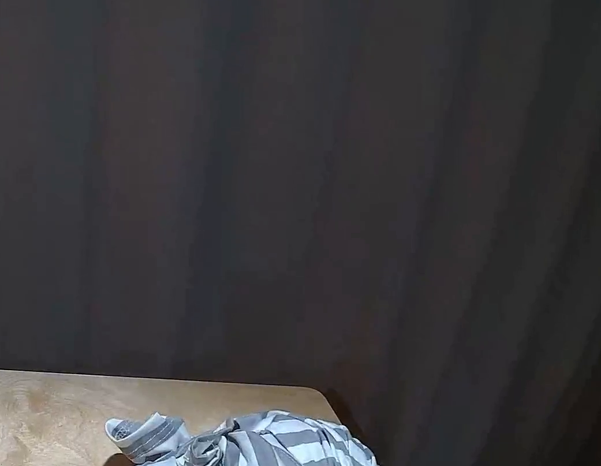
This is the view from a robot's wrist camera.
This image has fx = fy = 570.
<question>What's the range from the camera to point (x=572, y=441) (feet)? Round it. Answer in JSON.</question>
<answer>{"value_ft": 5}</answer>
<question>What's the range from the camera to point (x=519, y=114) (feet)? Round it. Answer in JSON.</question>
<answer>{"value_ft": 4}</answer>
<question>What's the range from the camera to point (x=597, y=157) (feet)? Round it. Answer in JSON.</question>
<answer>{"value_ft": 4}</answer>
<question>What's the range from the camera to point (x=433, y=151) (feet)? Round it. Answer in JSON.</question>
<answer>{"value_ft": 4}</answer>
